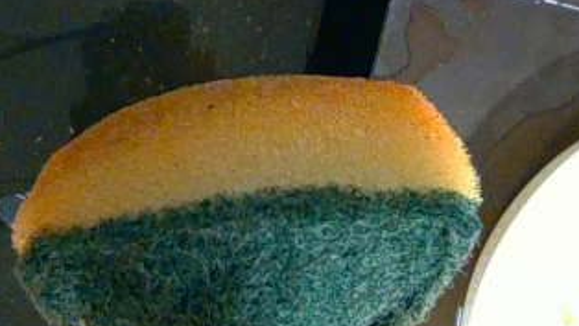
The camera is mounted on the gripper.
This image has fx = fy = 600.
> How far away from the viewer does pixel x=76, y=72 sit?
20.0 cm
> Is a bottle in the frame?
no
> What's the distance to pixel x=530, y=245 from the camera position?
25.0 cm
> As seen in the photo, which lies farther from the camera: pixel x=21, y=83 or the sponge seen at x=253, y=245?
pixel x=21, y=83
